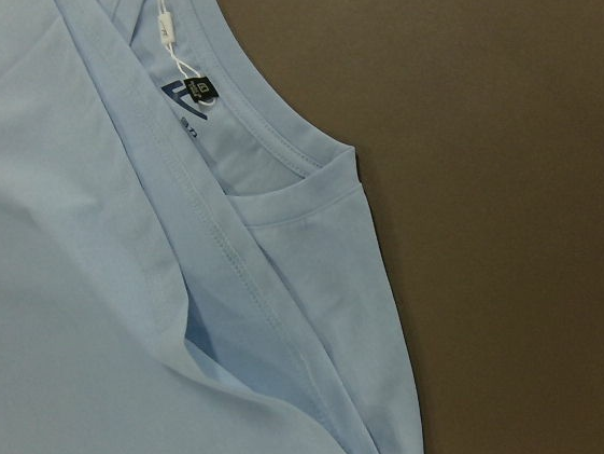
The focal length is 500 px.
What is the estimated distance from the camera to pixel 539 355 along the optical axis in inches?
8.50

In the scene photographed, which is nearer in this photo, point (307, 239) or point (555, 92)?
point (555, 92)

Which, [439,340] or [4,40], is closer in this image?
[439,340]

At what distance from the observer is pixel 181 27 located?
0.283 m

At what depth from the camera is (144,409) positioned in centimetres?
28.5

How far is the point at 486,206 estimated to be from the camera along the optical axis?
0.227 m

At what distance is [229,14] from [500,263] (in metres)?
0.195

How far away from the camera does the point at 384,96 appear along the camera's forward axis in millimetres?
245

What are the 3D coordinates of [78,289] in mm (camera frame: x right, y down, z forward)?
(-135, 38, 306)

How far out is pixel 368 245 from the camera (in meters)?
0.244

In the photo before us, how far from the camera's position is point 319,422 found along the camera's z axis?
0.249 meters

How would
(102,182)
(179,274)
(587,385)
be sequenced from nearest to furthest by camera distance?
(587,385) → (179,274) → (102,182)

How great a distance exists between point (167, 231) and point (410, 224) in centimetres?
13.7

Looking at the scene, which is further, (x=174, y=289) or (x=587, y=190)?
(x=174, y=289)

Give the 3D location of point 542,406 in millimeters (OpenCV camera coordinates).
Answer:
(105, 78, 215)

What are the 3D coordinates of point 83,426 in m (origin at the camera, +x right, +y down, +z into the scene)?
(-0.129, 0.118, 0.300)

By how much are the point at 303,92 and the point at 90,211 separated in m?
0.149

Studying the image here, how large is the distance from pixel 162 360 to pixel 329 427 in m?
0.102

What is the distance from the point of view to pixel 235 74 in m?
0.272

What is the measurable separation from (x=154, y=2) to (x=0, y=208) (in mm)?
169

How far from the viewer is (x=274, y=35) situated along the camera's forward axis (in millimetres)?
268

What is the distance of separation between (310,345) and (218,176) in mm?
104

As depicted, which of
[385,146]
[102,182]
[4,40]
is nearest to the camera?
[385,146]
